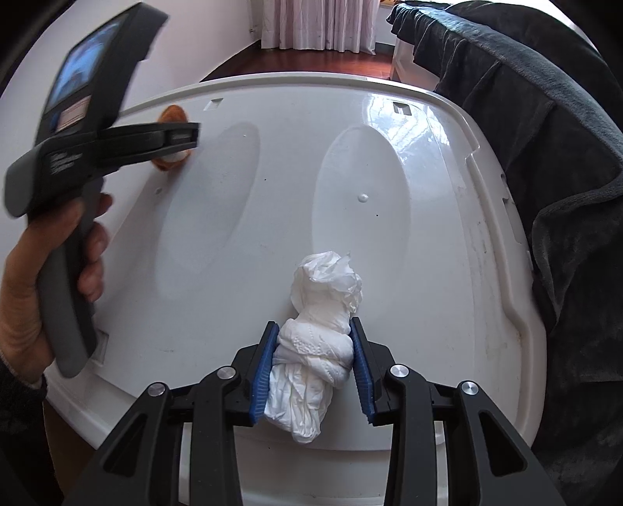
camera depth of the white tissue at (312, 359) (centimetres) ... 8.9
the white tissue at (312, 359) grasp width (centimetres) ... 3.1
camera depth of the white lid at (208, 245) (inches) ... 5.9
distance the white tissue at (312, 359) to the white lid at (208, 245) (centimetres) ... 10.7
